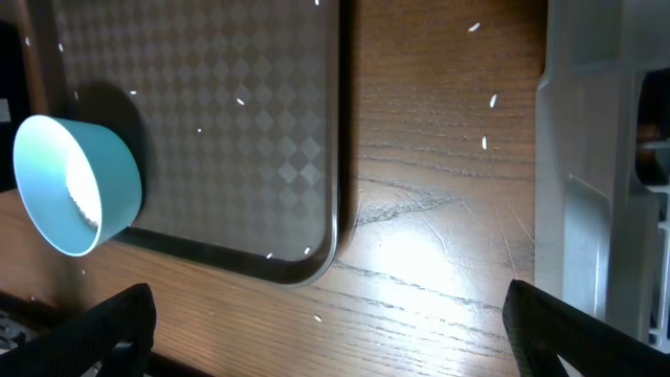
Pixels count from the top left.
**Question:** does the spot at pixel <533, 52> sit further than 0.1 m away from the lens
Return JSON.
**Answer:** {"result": true}

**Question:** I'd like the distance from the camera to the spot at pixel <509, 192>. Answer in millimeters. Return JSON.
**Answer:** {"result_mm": 185}

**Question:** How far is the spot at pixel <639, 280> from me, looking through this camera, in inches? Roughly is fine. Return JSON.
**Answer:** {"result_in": 4}

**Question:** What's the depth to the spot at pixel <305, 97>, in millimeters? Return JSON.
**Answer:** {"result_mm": 219}

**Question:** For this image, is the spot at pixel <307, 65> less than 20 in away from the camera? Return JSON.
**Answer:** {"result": true}

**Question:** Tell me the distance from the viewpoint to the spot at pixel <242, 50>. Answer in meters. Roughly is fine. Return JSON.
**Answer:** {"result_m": 0.23}

